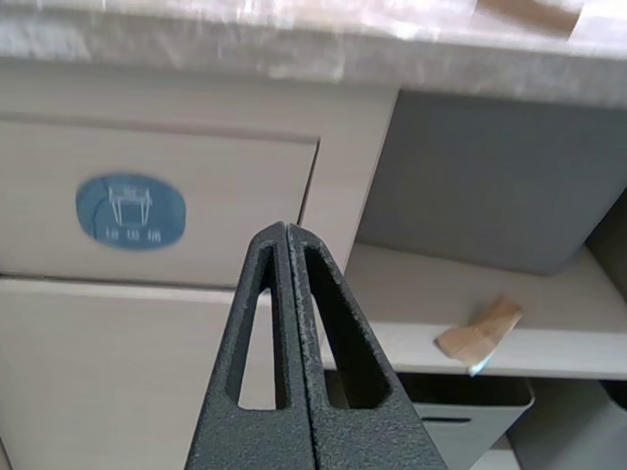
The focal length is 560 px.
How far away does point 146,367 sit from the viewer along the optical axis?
2.118 feet

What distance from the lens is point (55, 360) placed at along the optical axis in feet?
2.020

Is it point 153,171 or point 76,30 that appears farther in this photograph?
point 153,171

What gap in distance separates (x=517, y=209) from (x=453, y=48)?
46.3cm

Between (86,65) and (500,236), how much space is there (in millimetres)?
632

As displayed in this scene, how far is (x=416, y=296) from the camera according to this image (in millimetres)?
818

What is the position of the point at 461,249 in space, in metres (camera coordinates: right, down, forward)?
(0.213, 0.022, 0.867)

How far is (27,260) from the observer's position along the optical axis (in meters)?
0.531

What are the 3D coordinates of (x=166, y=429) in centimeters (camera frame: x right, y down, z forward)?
(-20.1, 26.4, 74.1)

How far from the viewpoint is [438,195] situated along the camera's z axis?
2.627ft

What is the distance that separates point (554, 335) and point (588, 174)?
218 millimetres

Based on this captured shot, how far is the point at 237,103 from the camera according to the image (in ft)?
1.431

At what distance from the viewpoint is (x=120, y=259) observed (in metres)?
0.546

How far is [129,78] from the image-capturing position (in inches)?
16.03

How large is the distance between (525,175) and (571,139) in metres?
0.067

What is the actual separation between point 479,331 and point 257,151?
0.452 meters

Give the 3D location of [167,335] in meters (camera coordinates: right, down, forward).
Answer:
(-0.164, 0.112, 0.612)

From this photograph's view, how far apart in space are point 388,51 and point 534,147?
1.363ft

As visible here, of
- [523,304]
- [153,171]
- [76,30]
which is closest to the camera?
[76,30]

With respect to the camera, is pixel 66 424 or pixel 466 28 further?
pixel 66 424

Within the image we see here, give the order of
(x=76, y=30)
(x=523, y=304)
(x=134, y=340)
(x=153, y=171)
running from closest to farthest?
1. (x=76, y=30)
2. (x=153, y=171)
3. (x=134, y=340)
4. (x=523, y=304)

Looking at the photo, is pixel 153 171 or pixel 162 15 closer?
pixel 162 15

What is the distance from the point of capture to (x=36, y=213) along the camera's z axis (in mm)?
487
